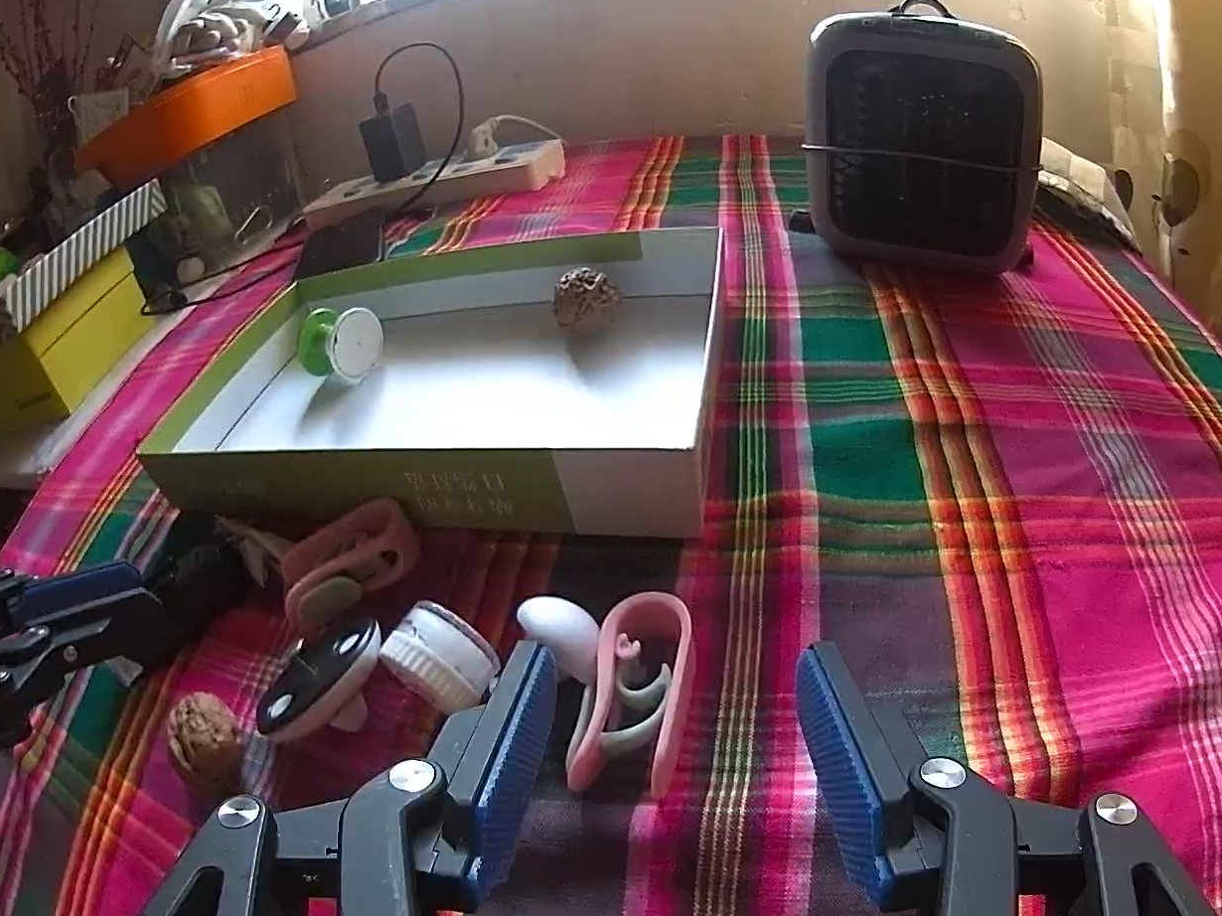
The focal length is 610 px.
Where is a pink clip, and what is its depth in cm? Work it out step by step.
Location: (650, 614)
Edge pixels: (593, 685), (687, 708)
Size in the image = √((687 − 593)² + (708 − 685)²) = 97 px
True size ≈ 2.1 cm
Depth = focal length × true size ÷ size in the image = 610 × 2.1 ÷ 97 = 13.2 cm
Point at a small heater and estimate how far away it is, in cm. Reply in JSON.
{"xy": [925, 111], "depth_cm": 21.9}
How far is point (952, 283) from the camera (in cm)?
27.1
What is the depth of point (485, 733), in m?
0.087
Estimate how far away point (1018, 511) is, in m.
0.172
